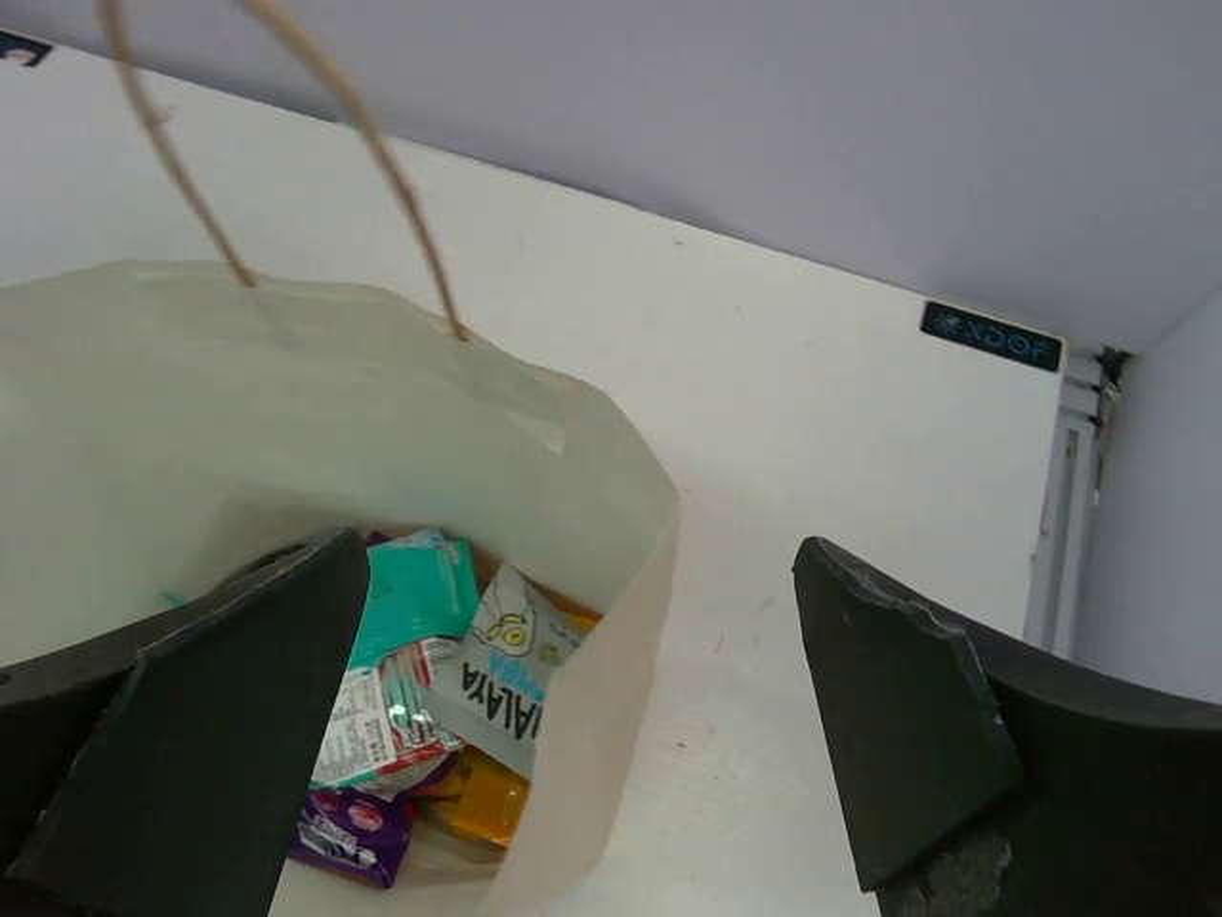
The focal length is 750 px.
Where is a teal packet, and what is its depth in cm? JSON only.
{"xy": [411, 593], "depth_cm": 39.6}
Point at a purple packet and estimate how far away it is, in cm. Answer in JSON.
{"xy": [344, 831], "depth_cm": 36.1}
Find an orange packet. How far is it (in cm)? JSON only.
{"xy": [480, 793], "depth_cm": 39.9}
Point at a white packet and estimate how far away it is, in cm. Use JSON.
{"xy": [506, 660], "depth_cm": 37.9}
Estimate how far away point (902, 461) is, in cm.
54.9
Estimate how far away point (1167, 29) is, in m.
0.398
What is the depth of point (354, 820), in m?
0.361
